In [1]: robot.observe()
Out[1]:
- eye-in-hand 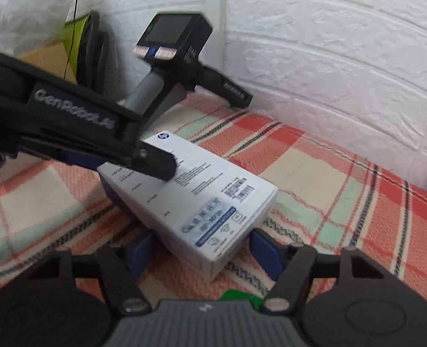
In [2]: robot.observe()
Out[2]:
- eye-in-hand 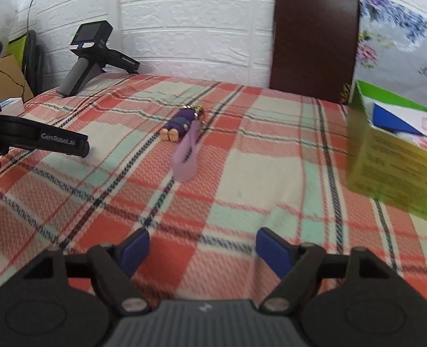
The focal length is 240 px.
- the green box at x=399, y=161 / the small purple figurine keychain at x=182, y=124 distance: 22.4 centimeters
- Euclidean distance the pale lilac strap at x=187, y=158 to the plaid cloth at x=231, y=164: 4.2 centimeters
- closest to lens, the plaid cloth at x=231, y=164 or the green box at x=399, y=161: the green box
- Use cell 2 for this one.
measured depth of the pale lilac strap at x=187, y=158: 22.2 centimeters
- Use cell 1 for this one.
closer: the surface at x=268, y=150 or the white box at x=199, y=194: the white box at x=199, y=194
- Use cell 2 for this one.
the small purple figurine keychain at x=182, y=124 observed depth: 26.2 centimeters
